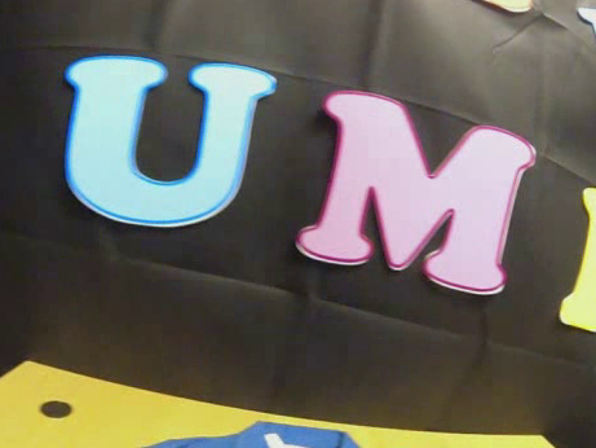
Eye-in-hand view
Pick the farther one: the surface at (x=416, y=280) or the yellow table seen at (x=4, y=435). surface at (x=416, y=280)
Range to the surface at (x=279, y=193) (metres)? 0.628
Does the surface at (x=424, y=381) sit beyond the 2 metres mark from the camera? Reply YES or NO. NO.
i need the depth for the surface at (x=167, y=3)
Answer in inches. 23.0
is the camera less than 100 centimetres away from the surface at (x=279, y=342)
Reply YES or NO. YES.
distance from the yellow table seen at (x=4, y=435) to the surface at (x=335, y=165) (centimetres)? 66.4
